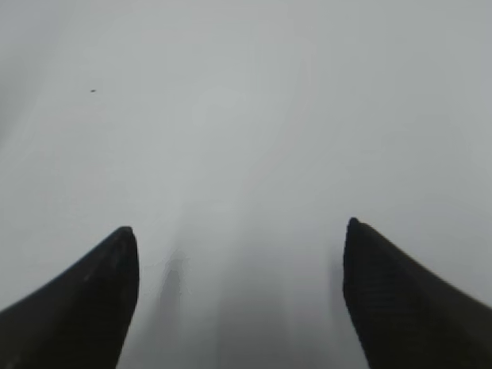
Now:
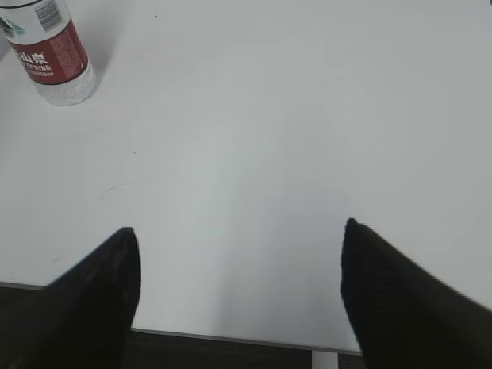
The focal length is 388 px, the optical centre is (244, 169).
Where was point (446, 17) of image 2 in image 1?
out of view
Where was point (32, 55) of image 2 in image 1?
out of view
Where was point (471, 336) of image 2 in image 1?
on the gripper
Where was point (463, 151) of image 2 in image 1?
out of view
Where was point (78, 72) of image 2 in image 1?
out of view
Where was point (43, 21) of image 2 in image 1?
out of view
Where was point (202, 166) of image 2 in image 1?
out of view
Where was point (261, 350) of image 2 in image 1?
out of view
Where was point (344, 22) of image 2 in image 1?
out of view
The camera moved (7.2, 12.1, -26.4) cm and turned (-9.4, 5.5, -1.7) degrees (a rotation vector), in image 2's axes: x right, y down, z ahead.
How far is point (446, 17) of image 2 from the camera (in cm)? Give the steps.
Match in image 1: out of view, so can't triangulate
Depth by eye ≈ 46.0 cm
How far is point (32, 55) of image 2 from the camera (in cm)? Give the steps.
Match in image 1: out of view, so can't triangulate
Depth by eye ≈ 33.3 cm
